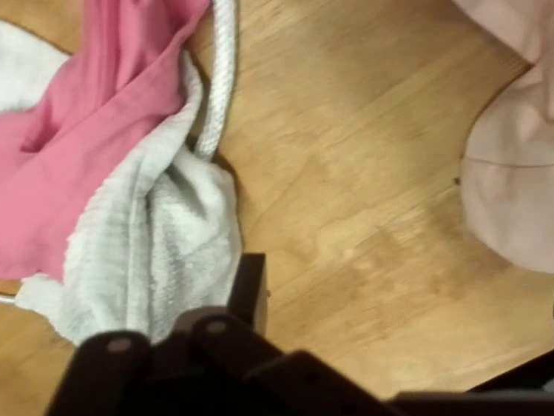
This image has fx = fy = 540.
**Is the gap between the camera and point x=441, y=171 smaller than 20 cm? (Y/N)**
N

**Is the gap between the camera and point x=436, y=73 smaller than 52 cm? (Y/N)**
Y

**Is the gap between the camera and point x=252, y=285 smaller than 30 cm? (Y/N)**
Y

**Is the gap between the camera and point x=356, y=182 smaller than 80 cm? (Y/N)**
Y

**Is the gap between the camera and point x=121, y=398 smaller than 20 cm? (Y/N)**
Y

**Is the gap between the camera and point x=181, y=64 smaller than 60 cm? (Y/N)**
Y

